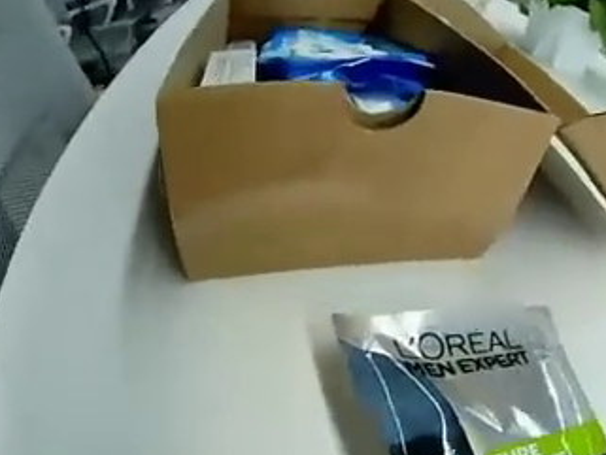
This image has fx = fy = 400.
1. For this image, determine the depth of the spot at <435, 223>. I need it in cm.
17.5 cm.
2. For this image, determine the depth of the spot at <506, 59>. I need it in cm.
38.4 cm.
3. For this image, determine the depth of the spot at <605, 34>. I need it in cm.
45.2 cm.
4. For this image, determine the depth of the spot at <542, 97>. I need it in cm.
32.7 cm.
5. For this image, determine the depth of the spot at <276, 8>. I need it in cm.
35.4 cm.
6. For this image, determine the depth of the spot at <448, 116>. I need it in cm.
13.7 cm.
